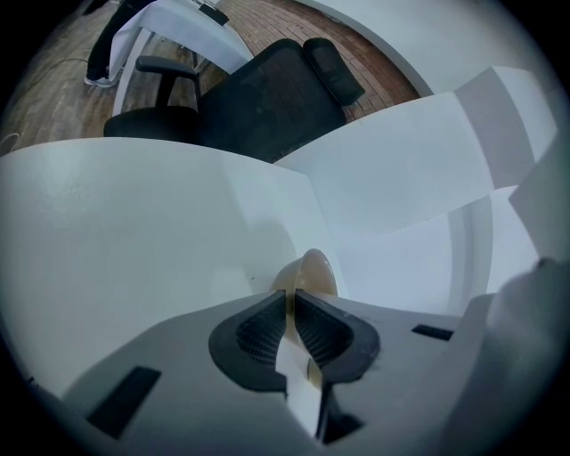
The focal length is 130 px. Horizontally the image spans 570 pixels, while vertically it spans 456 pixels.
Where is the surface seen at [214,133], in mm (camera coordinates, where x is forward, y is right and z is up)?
(482, -321, 409)

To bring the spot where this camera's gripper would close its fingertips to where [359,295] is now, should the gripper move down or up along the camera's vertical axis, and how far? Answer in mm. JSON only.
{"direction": "down", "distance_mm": 249}

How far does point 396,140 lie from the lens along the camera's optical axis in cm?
32.2

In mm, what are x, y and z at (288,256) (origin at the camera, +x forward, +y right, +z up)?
(214, 2, -51)

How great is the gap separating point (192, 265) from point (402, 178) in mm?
545

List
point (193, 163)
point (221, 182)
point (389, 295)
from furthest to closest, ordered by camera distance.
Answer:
point (389, 295) → point (221, 182) → point (193, 163)

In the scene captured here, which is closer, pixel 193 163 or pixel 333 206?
pixel 193 163

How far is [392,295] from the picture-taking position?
446 mm

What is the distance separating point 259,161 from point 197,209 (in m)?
0.15

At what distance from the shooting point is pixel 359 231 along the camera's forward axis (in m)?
0.44

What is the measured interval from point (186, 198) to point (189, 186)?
1.3 centimetres

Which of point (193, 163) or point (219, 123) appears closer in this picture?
point (193, 163)

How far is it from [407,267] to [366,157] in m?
0.44

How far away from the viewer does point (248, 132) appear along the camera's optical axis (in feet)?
1.63

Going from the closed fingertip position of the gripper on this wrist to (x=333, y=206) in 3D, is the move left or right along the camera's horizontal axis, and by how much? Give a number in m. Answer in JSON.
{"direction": "right", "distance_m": 0.157}

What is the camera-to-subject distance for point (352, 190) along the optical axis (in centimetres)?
42.1

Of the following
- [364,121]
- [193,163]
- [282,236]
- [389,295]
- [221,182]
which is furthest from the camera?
[389,295]

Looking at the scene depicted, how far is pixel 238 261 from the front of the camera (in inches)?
5.23

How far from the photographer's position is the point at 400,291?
0.43 meters

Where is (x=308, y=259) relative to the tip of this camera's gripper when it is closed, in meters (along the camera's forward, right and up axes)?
(0.038, 0.017, 0.015)

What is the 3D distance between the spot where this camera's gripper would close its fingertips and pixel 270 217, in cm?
11.8

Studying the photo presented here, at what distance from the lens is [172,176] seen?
9.4 centimetres

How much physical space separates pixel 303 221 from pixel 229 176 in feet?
0.65

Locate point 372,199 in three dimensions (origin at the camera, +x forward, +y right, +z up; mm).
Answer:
(397, 285, 88)

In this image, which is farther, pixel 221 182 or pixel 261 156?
pixel 261 156

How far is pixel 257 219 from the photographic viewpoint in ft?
0.58

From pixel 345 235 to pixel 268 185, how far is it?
35.3cm
